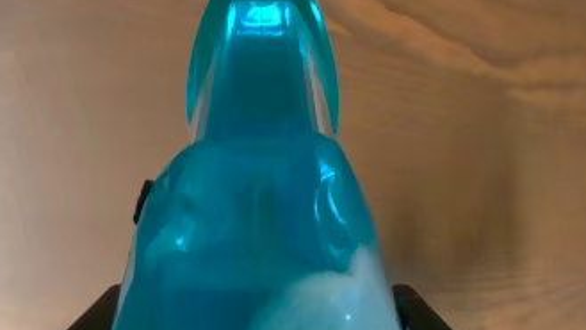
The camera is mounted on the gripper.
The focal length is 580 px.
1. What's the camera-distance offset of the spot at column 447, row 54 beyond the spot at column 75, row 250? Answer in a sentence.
It's 72 mm deeper.
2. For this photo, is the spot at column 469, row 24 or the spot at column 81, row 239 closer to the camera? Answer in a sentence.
The spot at column 81, row 239 is nearer.
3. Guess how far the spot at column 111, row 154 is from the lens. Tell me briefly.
Maybe 244 mm.
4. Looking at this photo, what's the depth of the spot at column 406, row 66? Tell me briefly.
315 mm or so.
